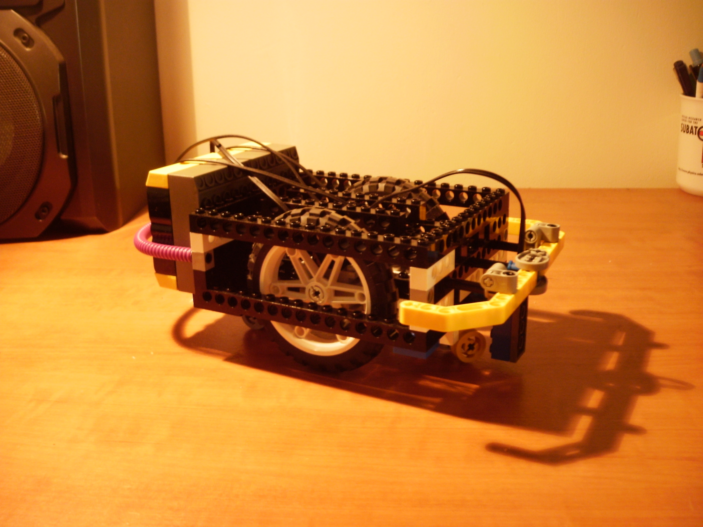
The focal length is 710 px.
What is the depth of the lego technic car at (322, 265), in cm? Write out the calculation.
Edges: (136, 234), (544, 289)
Physical span ≈ 22.0 cm
Apparent span = √((544 - 136)² + (289 - 234)²) = 412 px
Depth = focal length × physical span / apparent span = 710 × 22.0 / 412 = 37.9 cm
